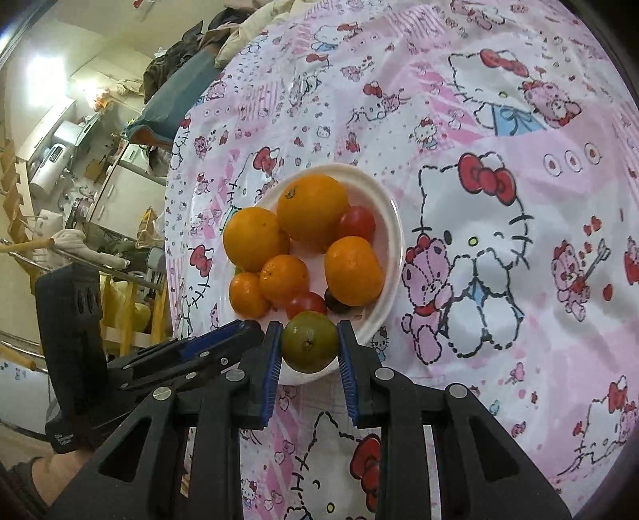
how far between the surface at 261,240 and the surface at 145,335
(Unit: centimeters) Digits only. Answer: 158.7
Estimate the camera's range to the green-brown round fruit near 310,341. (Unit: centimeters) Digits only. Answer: 10.3
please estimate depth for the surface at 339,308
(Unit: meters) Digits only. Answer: 0.178
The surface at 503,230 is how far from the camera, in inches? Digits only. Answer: 4.6
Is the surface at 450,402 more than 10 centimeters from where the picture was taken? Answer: no
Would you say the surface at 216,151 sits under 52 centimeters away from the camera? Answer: yes
